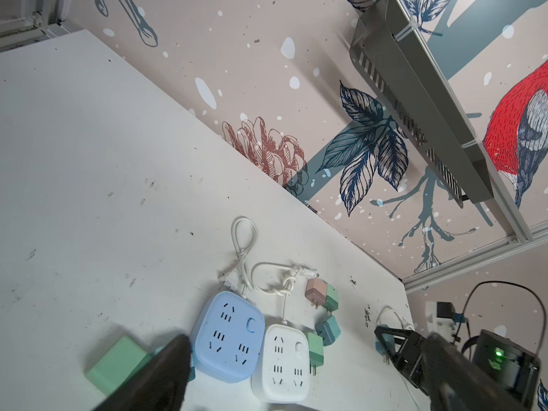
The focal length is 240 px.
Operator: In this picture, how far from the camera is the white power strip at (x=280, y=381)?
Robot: The white power strip at (x=280, y=381) sits about 35.8 centimeters away.
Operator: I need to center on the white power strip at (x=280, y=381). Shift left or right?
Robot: Left, no doubt.
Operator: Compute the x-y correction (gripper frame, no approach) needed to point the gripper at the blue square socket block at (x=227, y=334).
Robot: The alignment correction needed for the blue square socket block at (x=227, y=334) in the gripper frame is 10.6 centimeters to the left and 21.0 centimeters down.
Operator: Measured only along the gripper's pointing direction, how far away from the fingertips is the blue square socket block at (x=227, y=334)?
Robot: 16.6 centimeters from the fingertips.
